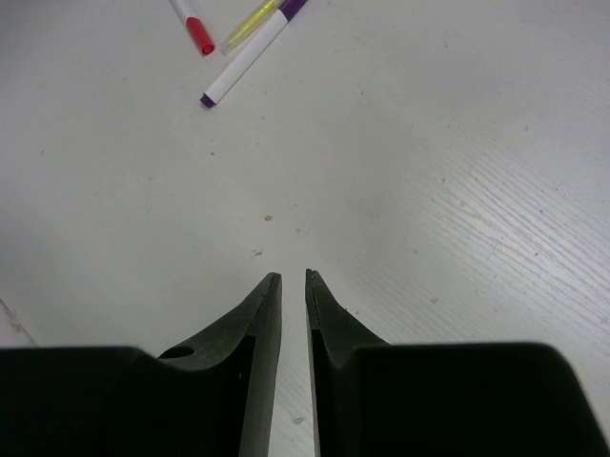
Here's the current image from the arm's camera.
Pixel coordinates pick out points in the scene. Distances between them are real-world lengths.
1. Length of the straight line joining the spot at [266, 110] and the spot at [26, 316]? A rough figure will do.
27 cm
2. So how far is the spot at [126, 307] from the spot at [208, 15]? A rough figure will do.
25 cm
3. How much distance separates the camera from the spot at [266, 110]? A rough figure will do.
29 cm
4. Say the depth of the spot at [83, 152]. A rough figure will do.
32 cm
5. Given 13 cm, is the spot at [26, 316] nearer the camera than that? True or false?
false
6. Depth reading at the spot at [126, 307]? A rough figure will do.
30 cm
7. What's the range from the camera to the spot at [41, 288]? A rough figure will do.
32 cm
